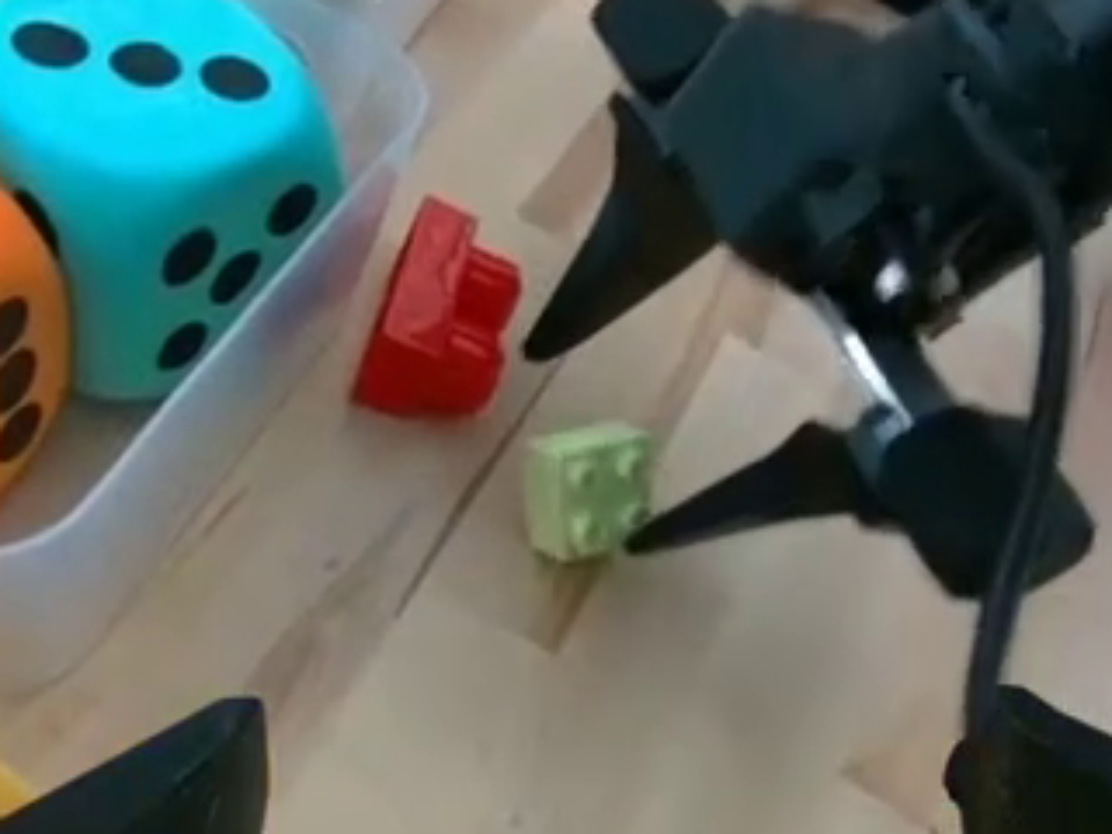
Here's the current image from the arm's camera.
Question: Is the green block at column 592, row 460 small enough across to fit a 2 cm opening? Yes or no?
Answer: no

Question: The red two-stud block at column 432, row 370: how long?
Answer: 5.7 cm

Question: Could you figure out which of the blue block at column 123, row 92 and the red two-stud block at column 432, row 370 is farther away?
Answer: the red two-stud block

